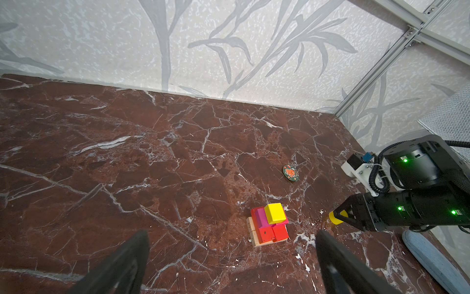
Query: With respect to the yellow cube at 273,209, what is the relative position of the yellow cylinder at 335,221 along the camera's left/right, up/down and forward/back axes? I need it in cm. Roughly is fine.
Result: right 18; down 6; forward 11
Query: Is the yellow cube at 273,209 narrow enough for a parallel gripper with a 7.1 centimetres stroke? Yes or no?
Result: yes
